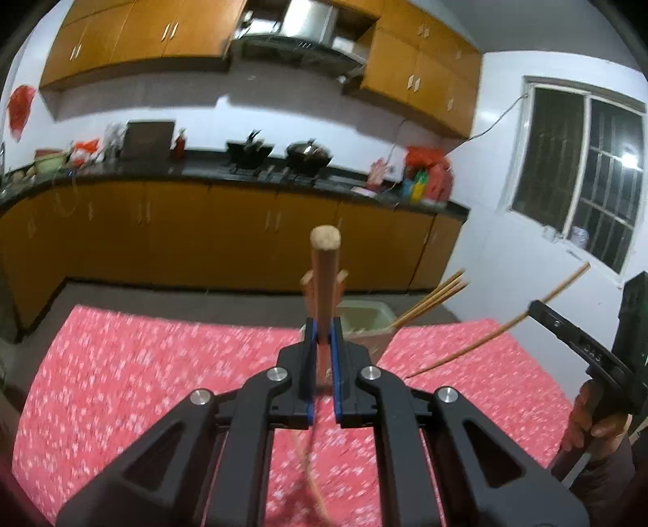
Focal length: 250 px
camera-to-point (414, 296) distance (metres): 2.06
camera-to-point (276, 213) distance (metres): 1.36
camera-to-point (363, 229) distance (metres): 1.58
